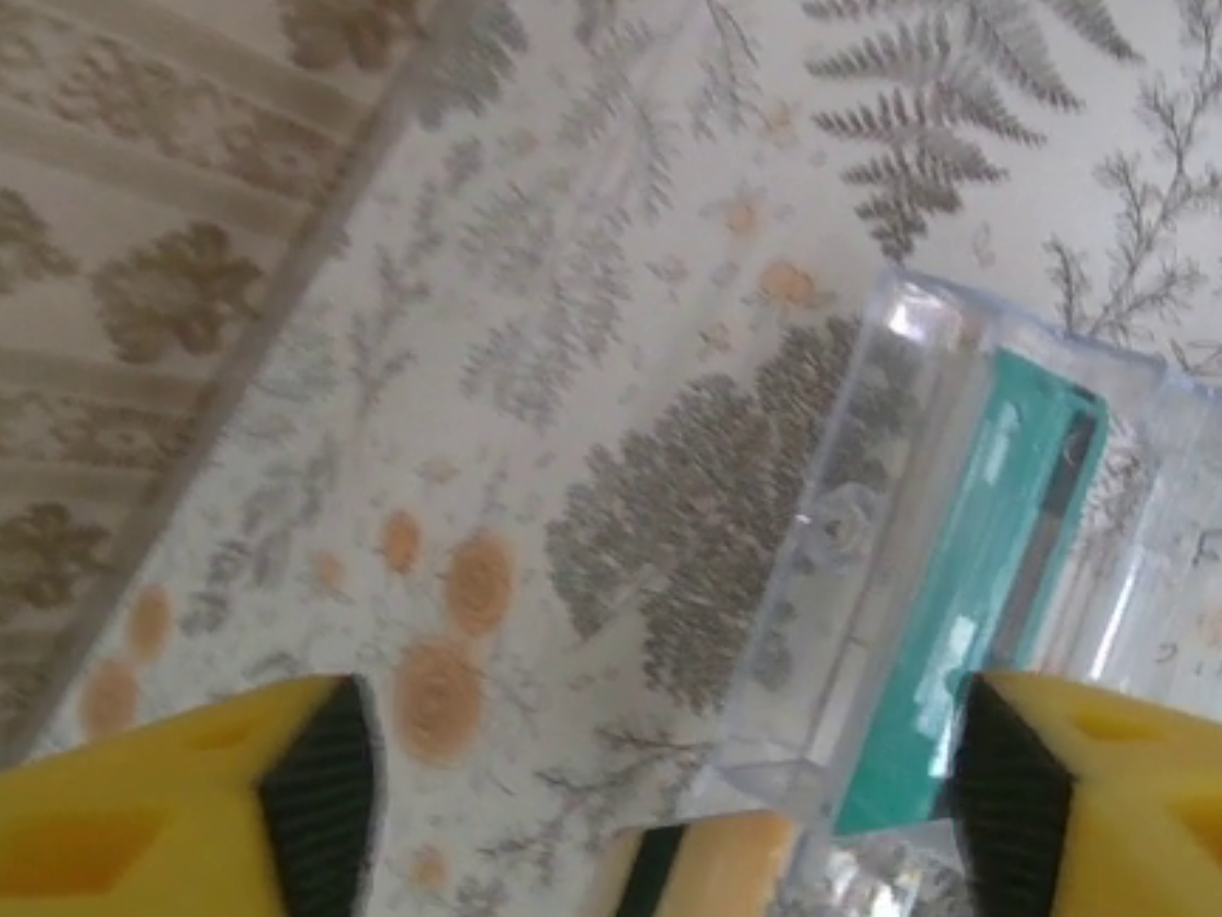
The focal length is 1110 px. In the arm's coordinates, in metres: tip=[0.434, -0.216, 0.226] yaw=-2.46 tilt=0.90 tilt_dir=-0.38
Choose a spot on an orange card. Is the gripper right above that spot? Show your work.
Orange card: at (705, 915)
Spot straight below the gripper: (1119, 681)
Gap right in the picture ≈ -0.063 m
Gap up in the picture ≈ -0.041 m
Picture right, in the arm's axes = (cos(yaw), sin(yaw)) = (cos(-2.46), sin(-2.46)) = (-0.777, -0.630)
Picture up, in the arm's axes = (-sin(yaw), cos(yaw)) = (0.630, -0.777)
Move = gap right * picture right + gap up * picture up = -0.063 * (-0.777, -0.630) + (-0.041) * (0.630, -0.777) = (0.023, 0.072) m
Goal = tip + move = (0.434, -0.216) + (0.023, 0.072) = (0.457, -0.144) m
Length of the move = sqrt(0.023^2 + 0.072^2) = 0.076 m
Lined up (within 0.02 m)? 0.076 >= 0.02, so no
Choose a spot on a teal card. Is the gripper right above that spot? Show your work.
Teal card: at (974, 575)
Spot straight below the gripper: (1119, 681)
Gap right in the picture ≈ -0.009 m
Gap up in the picture ≈ 0.020 m
Picture right, in the arm's axes = (cos(yaw), sin(yaw)) = (cos(-2.46), sin(-2.46)) = (-0.777, -0.630)
Picture up, in the arm's axes = (-sin(yaw), cos(yaw)) = (0.630, -0.777)
Move = gap right * picture right + gap up * picture up = -0.009 * (-0.777, -0.630) + 0.020 * (0.630, -0.777) = (0.020, -0.010) m
Goal = tip + move = (0.434, -0.216) + (0.020, -0.010) = (0.454, -0.226) m
Length of the move = sqrt(0.020^2 + (-0.010)^2) = 0.022 m
Lined up (within 0.02 m)? 0.022 >= 0.02, so no
